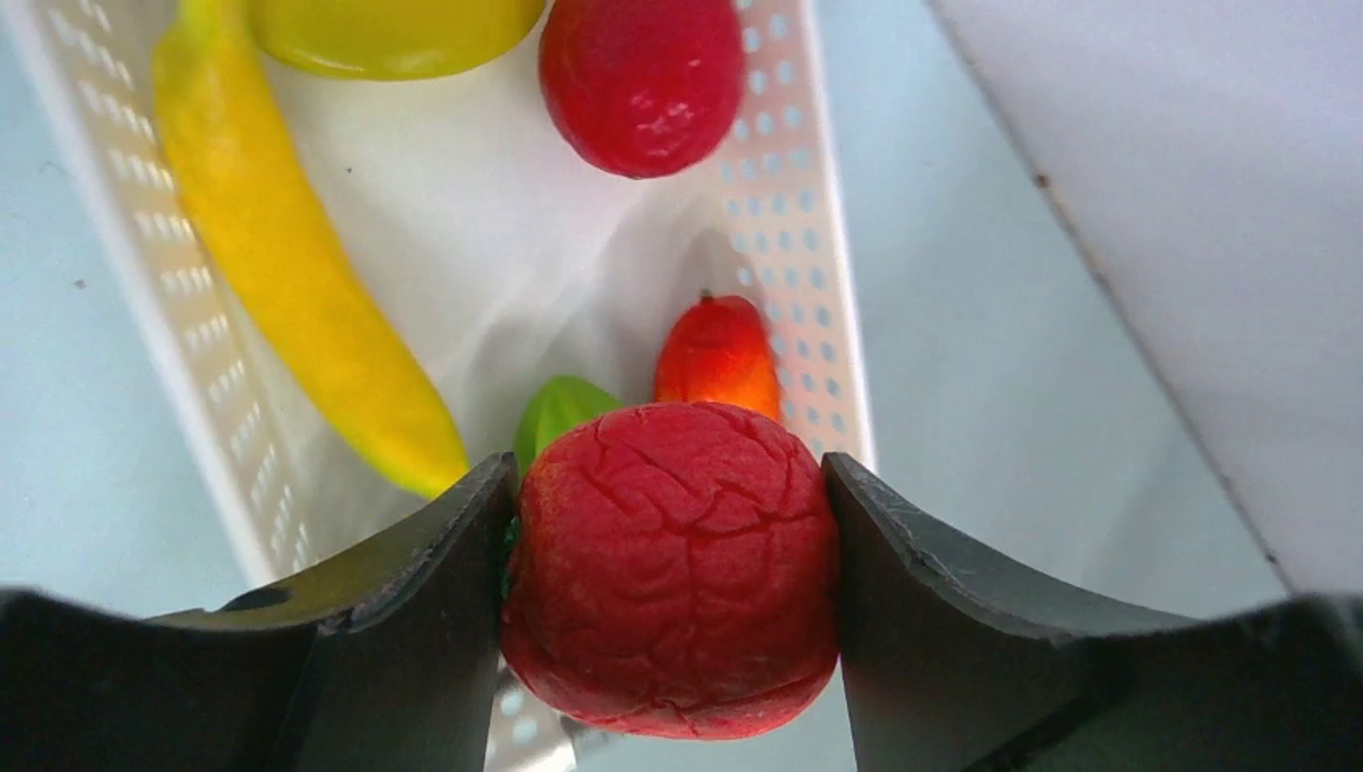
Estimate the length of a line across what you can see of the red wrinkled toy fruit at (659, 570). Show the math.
Physical size ~ 5.5 cm
Edges: (508, 570), (838, 570)
Size in the image = 838 - 508 = 330 px
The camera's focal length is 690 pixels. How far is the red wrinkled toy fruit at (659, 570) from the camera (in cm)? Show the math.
Depth = focal length * physical size / size in the image = 690 * 5.5 / 330 = 11.5 cm
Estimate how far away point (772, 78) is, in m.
0.252
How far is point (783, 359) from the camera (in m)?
0.299
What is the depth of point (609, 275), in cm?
29.8
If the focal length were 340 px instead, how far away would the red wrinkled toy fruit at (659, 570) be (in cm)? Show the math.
Depth = focal length * physical size / size in the image = 340 * 5.5 / 330 = 5.7 cm
